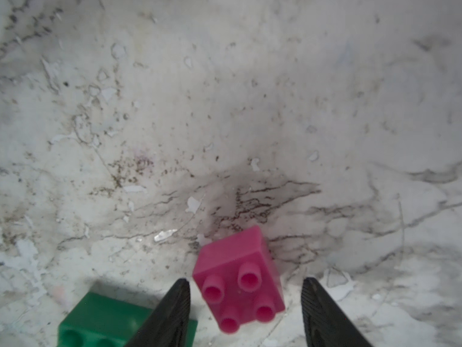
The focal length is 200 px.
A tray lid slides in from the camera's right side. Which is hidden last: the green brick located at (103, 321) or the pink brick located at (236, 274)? the green brick
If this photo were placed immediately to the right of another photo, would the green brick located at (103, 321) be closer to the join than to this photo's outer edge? yes
